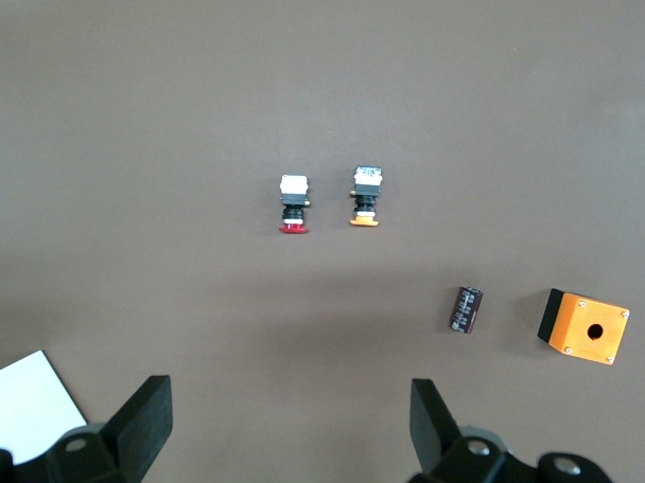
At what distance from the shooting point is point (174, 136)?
22.69 inches

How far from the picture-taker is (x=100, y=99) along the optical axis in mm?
571

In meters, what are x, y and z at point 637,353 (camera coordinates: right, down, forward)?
(0.469, 0.167, 0.607)

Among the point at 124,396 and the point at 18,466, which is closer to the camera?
the point at 18,466

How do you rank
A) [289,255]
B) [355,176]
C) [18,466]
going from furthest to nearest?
1. [289,255]
2. [355,176]
3. [18,466]

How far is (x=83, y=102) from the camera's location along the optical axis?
0.572 m

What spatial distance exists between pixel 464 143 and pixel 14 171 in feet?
2.109

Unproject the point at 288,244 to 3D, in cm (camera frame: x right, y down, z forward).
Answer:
(-5.0, 0.4, 59.2)

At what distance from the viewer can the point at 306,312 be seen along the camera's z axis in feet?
1.979

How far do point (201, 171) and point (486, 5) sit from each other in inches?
17.89

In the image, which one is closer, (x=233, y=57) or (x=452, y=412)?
(x=233, y=57)

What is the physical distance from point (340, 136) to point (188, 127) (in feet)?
0.701

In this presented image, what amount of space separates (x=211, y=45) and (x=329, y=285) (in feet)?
1.230

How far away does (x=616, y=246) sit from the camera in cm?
58.9

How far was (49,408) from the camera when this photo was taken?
1.866 ft

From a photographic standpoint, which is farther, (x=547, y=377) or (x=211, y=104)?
(x=547, y=377)

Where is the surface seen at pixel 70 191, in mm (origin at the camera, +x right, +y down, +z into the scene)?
(-363, -73, 586)

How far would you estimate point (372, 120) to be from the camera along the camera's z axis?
57.2 centimetres

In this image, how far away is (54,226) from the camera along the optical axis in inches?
23.29

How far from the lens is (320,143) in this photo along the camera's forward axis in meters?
0.576

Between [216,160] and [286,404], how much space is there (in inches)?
14.77

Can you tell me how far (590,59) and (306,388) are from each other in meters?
0.617

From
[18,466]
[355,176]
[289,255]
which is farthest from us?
[289,255]
